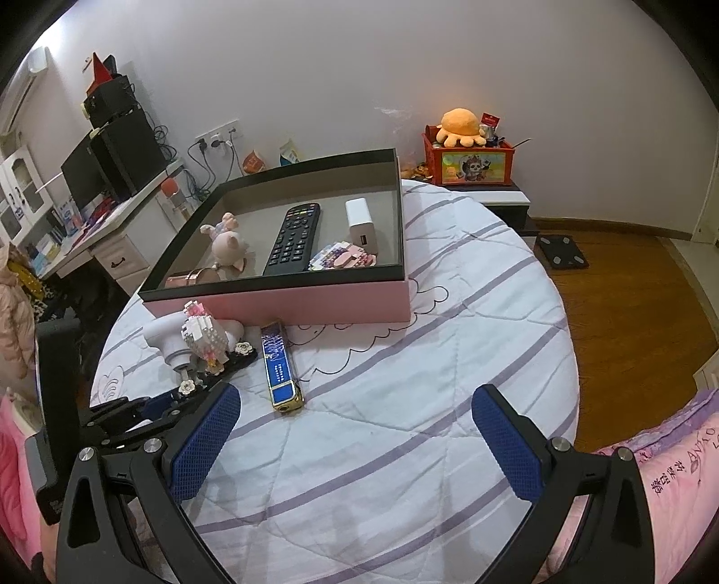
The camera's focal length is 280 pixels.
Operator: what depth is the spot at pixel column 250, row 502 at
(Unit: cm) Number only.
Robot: 14.7
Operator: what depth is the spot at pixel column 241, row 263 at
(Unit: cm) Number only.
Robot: 30.1
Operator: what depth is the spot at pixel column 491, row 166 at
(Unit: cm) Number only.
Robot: 84.3
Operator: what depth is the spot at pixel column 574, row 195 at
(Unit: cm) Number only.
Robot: 107.0
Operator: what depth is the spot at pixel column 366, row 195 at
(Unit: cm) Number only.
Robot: 35.5
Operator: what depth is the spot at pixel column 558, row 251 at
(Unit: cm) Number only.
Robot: 112.7
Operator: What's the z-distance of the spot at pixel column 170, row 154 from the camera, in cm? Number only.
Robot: 100.4
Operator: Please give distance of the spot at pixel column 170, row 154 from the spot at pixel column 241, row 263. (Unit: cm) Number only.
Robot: 127.6
